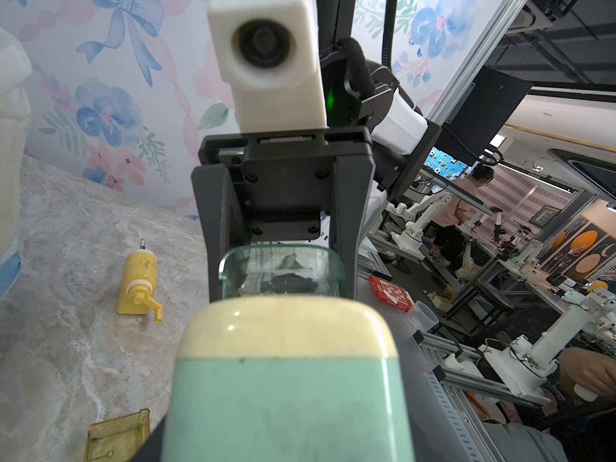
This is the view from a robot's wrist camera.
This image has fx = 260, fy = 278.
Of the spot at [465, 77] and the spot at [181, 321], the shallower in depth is the spot at [181, 321].
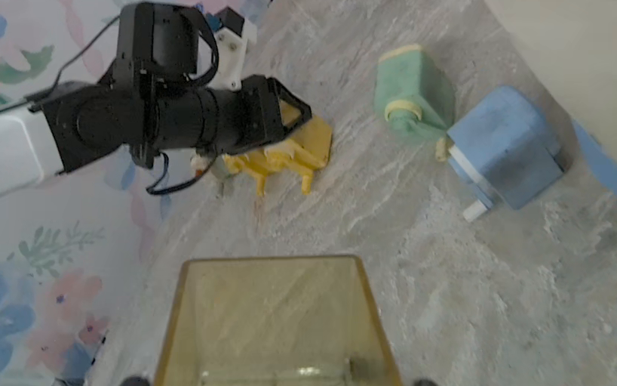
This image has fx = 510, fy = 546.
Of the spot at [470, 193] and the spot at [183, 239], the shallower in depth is the spot at [470, 193].
